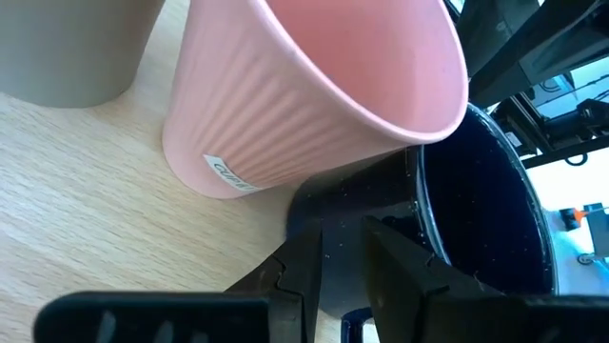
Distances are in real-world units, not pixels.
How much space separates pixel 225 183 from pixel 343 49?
7.0 centimetres

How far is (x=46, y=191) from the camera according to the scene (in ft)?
0.360

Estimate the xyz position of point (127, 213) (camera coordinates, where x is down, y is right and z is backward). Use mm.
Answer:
(16, -72, -123)

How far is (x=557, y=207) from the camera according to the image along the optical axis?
97.31 inches

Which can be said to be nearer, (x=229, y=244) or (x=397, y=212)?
(x=397, y=212)

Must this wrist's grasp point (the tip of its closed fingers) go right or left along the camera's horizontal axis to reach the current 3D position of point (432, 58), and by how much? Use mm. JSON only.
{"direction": "right", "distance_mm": 32}

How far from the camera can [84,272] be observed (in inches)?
4.30

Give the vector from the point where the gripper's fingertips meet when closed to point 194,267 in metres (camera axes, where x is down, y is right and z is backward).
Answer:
(0.021, -0.058, -0.022)

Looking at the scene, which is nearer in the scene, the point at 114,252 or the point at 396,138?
the point at 396,138

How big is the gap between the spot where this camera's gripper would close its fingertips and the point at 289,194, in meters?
0.066

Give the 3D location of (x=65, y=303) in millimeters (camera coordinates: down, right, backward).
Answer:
(15, -28, -35)

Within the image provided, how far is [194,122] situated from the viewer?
0.099m

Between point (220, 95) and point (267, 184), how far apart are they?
4.4 cm

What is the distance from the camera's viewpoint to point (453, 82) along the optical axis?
9.7cm

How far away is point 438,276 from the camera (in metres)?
0.062

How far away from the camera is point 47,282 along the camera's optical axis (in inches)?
4.04

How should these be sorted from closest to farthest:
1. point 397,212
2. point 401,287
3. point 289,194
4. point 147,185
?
point 401,287
point 397,212
point 147,185
point 289,194

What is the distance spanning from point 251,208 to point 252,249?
2.0 centimetres

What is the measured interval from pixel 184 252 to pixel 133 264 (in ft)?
0.063

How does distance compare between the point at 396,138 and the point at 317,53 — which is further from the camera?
the point at 317,53

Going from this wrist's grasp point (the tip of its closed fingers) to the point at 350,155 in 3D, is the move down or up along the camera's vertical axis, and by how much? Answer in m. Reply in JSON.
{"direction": "up", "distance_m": 0.024}

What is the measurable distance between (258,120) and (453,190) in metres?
0.128

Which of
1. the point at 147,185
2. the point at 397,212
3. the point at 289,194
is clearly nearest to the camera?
the point at 397,212

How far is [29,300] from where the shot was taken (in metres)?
0.099

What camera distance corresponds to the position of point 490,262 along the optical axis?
15.3cm

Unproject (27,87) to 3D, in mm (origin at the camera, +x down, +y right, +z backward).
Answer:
(-30, -96, -105)

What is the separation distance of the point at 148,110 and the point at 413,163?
0.116m
